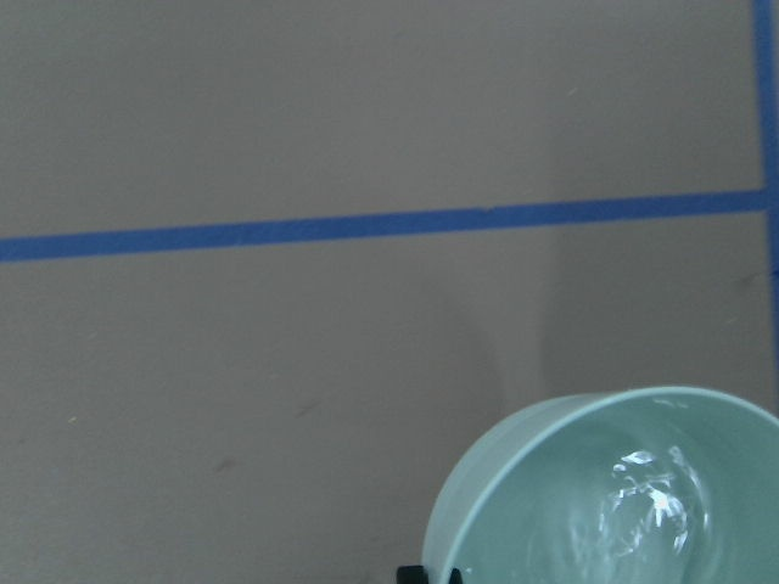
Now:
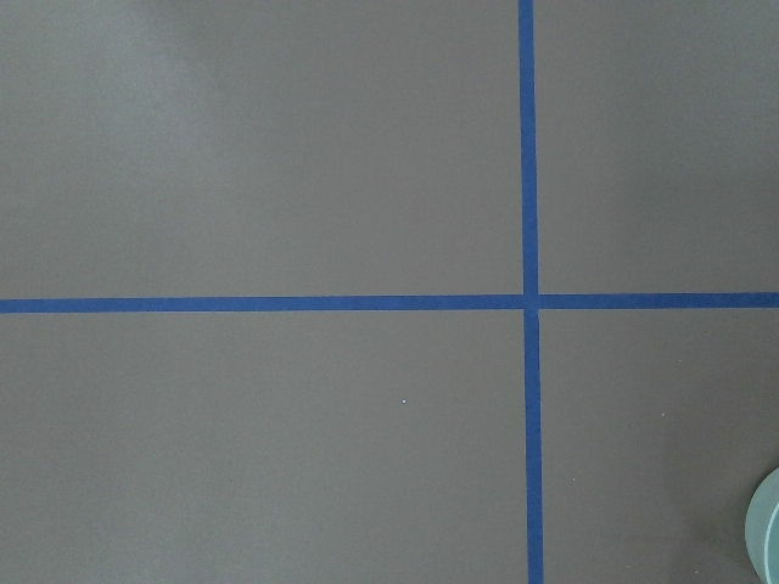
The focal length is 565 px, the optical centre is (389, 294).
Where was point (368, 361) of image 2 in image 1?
out of view
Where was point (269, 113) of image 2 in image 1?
out of view
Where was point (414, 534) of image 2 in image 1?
out of view
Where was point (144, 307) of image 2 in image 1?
out of view
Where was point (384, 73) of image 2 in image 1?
out of view
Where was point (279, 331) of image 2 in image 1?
out of view
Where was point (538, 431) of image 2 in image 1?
out of view
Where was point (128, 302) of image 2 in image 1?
out of view
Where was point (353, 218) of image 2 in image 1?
out of view
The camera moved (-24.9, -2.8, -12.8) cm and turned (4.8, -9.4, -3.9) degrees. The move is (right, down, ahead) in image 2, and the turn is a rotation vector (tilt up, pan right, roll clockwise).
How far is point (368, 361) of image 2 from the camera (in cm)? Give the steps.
Match in image 1: out of view, so can't triangulate
Depth ≈ 39.2 cm
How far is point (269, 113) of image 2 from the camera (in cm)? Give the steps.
Match in image 1: out of view, so can't triangulate
Depth ≈ 40.7 cm
